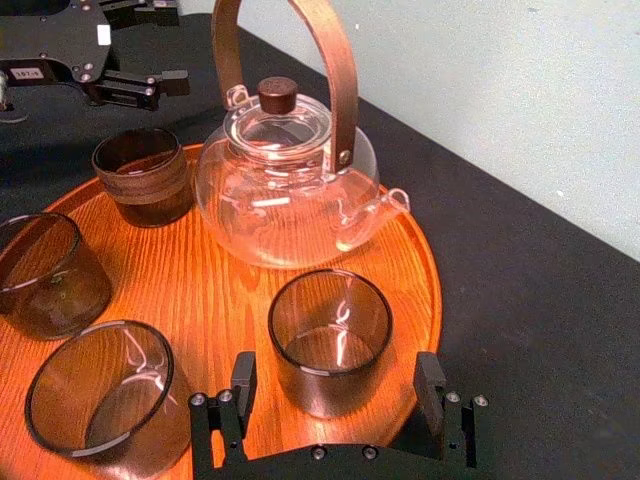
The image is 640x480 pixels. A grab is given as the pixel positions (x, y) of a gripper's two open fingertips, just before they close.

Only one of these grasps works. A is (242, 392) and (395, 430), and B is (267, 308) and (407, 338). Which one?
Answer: B

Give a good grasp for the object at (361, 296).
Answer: [[253, 340], [405, 347]]

